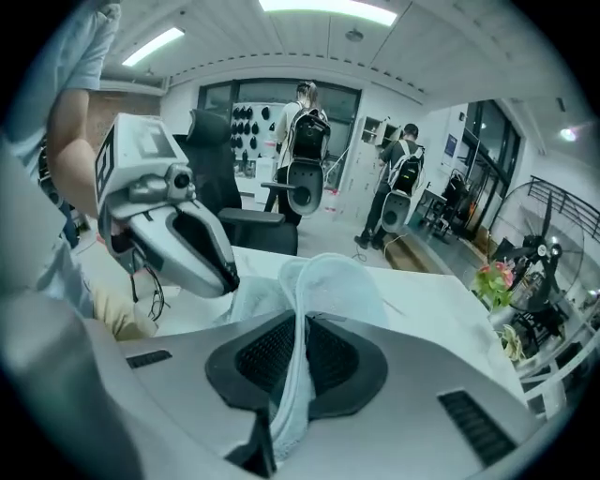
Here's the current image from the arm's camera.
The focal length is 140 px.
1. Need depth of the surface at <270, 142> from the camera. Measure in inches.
Roughly 90.1 inches from the viewpoint.
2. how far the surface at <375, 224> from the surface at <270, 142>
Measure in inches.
They're about 91.8 inches apart.
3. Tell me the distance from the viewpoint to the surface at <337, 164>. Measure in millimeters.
It's 2553 millimeters away.
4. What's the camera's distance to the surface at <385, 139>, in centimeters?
I'd say 176.2 centimeters.
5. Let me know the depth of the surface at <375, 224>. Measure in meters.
About 1.826 meters.
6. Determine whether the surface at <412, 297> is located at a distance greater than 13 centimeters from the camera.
Yes.
